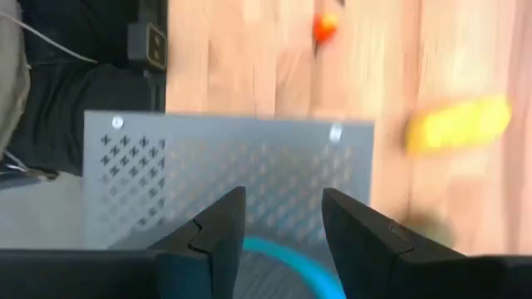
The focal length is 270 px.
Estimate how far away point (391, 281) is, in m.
0.059
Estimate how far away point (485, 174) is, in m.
0.347
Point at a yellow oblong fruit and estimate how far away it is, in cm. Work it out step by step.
Position in the image: (468, 124)
Endpoints: (453, 106), (462, 146)
Size in the image = √((462 − 453)² + (146 − 106)²) = 41 px
Physical size ≈ 4.8 cm
Depth = focal length × physical size / size in the image = 270 × 4.8 / 41 = 31.6 cm
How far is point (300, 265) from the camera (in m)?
0.205
